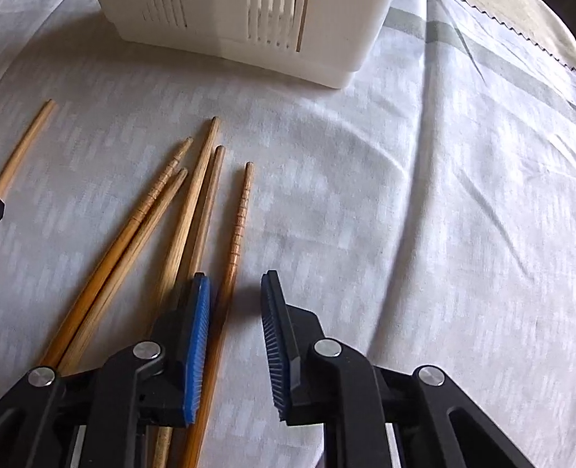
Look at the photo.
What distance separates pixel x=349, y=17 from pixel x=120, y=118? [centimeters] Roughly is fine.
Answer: approx. 11 centimeters
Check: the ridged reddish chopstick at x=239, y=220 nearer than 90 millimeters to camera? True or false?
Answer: false
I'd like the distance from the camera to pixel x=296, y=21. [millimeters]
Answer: approx. 117 millimeters
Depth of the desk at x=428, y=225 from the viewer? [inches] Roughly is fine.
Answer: approx. 6 inches
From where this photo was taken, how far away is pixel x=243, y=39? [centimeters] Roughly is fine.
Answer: approx. 13 centimeters
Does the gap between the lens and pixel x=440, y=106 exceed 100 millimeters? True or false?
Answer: true
